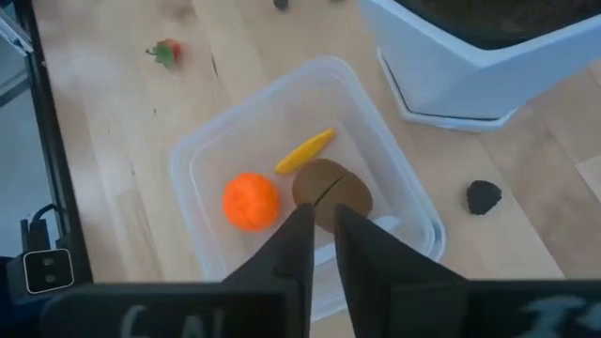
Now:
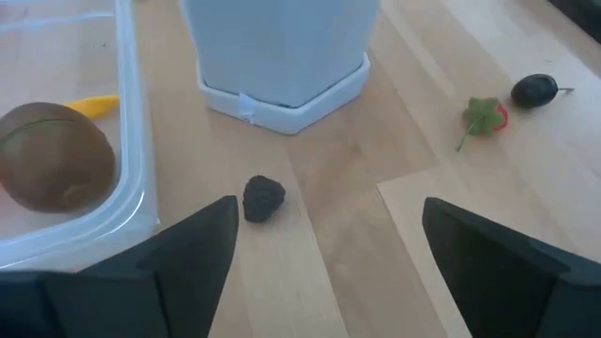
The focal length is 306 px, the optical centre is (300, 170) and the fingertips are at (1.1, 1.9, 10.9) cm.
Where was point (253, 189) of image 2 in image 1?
[477, 193]
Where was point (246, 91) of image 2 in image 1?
[452, 116]
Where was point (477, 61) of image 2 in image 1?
out of view
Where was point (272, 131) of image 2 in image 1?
[467, 133]
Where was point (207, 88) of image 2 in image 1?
[411, 115]
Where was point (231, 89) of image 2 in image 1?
[434, 113]
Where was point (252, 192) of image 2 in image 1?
[476, 196]
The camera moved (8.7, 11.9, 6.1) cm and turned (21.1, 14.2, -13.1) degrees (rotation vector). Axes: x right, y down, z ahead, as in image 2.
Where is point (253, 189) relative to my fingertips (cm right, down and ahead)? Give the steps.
Same point in image 1: (477, 193)
Lens distortion: small
With the camera's turn undone = (477, 193) rotated by (-21.1, -14.2, 13.1) degrees = (379, 339)
Parallax in y = 339 − 189 = 150 px
Pixels from centre = 339 − 170 = 169 px
Depth = (focal length × move down − pixels from centre × move ahead) ÷ parallax = (306 × 11.9 − 169 × 6.1) ÷ 150 = (3641.4 − 1030.9) ÷ 150 = 2610.5 ÷ 150 = 17.4 cm
Right of the camera = (x − centre x) × depth ÷ focal length = (253 − 300) × 17.4 ÷ 306 = -2.7 cm
Down from the camera = (y − centre y) × depth ÷ focal length = (189 − 170) × 17.4 ÷ 306 = 1.1 cm
From the fingertips = (right, down, depth) − fingertips = (-2.7, 1.1, 17.4) − (1.1, 1.9, 10.9) = (-3.8, -0.8, 6.5) cm
If I closed now, would that point be between the fingertips? no
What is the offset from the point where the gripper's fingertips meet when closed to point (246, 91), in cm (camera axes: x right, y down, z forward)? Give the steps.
Same point in image 1: (452, 116)
Lens distortion: small
With the camera's turn undone = (452, 116) rotated by (-21.1, -14.2, 13.1) degrees = (363, 255)
Parallax in y = 255 − 91 = 164 px
Pixels from centre = 255 − 170 = 85 px
Depth = (focal length × move down − pixels from centre × move ahead) ÷ parallax = (306 × 11.9 − 85 × 6.1) ÷ 164 = (3641.4 − 518.5) ÷ 164 = 3122.9 ÷ 164 = 19.0 cm
Right of the camera = (x − centre x) × depth ÷ focal length = (246 − 300) × 19.0 ÷ 306 = -3.4 cm
Down from the camera = (y − centre y) × depth ÷ focal length = (91 − 170) × 19.0 ÷ 306 = -4.9 cm
From the fingertips = (right, down, depth) − fingertips = (-3.4, -4.9, 19.0) − (1.1, 1.9, 10.9) = (-4.5, -6.8, 8.1) cm
If I closed now, would that point be between the fingertips? no
